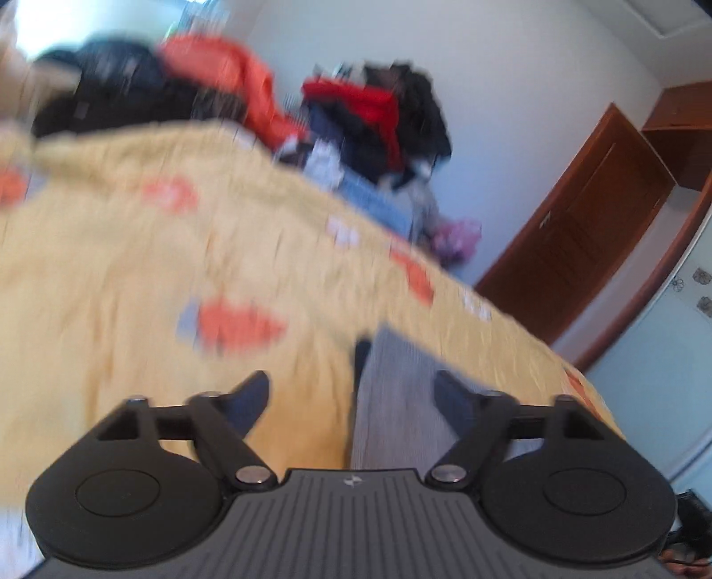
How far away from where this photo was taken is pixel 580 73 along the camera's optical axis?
1.631m

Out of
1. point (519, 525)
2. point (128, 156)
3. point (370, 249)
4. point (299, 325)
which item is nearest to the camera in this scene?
point (519, 525)

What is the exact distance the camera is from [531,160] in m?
2.023

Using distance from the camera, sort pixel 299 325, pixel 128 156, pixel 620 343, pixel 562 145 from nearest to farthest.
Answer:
pixel 299 325
pixel 128 156
pixel 620 343
pixel 562 145

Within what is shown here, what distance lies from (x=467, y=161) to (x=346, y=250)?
2.060 metres

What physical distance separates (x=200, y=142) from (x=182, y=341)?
38.4 centimetres

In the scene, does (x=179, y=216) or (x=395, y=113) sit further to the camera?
(x=395, y=113)

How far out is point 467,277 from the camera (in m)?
2.472

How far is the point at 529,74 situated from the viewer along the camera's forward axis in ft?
5.785

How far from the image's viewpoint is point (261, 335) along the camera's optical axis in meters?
0.260

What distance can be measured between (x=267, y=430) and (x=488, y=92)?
99.07 inches

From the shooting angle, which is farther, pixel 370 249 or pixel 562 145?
pixel 562 145

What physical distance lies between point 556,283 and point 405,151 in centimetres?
160.2

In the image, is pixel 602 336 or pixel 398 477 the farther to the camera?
pixel 602 336

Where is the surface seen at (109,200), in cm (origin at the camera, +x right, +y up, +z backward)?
(-24.7, 9.8, -26.4)

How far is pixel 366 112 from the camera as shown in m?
1.491

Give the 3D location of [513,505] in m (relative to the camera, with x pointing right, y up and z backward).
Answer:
(0.030, -0.038, -0.047)

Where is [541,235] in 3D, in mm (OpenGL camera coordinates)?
(1421, 459, -2183)

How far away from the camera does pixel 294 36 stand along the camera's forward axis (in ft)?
6.600

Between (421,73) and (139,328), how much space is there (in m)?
2.119

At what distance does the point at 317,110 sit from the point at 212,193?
1.423 meters

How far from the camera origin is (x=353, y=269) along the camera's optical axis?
1.499ft

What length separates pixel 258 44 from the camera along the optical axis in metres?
2.079
